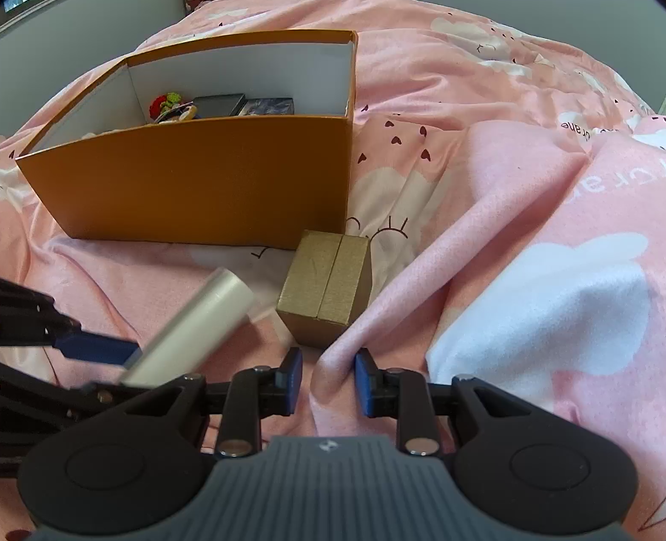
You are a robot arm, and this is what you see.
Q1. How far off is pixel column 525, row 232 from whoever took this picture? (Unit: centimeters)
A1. 15.5

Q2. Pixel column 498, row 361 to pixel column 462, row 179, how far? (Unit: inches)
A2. 5.3

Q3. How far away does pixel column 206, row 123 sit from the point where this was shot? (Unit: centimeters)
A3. 15.4

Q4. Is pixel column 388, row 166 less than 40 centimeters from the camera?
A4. yes

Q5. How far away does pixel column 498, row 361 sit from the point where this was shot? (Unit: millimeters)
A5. 112

